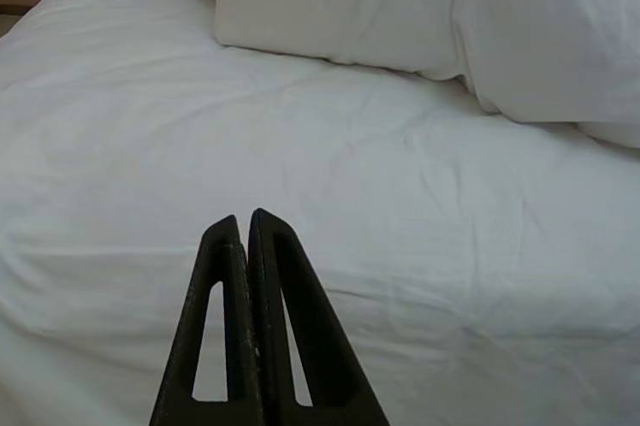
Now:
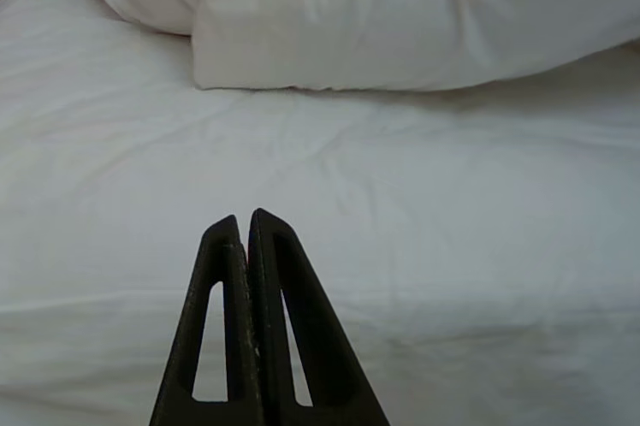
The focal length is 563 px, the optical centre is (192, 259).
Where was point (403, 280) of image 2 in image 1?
[488, 265]
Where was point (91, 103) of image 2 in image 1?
[165, 61]
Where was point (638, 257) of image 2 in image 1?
out of view
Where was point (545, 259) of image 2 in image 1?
out of view
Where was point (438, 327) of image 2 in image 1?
[522, 320]
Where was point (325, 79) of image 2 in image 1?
[415, 54]
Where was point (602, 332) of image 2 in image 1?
out of view
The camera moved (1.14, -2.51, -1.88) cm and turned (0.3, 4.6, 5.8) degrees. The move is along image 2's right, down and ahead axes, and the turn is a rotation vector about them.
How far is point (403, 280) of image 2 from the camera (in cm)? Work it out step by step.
In image 1: (488, 265)
Lens distortion: small
Without the rotation = (488, 265) rotated by (-0.3, -4.6, -5.8) degrees = (432, 241)
Parallax in y = 241 - 280 = -39 px
Pixels from centre = 241 - 259 = -18 px
Depth = (focal length * move down - pixels from centre * move ahead) / parallax = (563 * (-2.51) - (-18) * (-1.88)) / (-39) = (-1413.13 - 33.84) / (-39) = -1446.97 / (-39) = 37.1 cm
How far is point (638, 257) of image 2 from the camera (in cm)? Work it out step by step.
In image 1: out of view, so can't triangulate
Estimated depth: about 37.5 cm
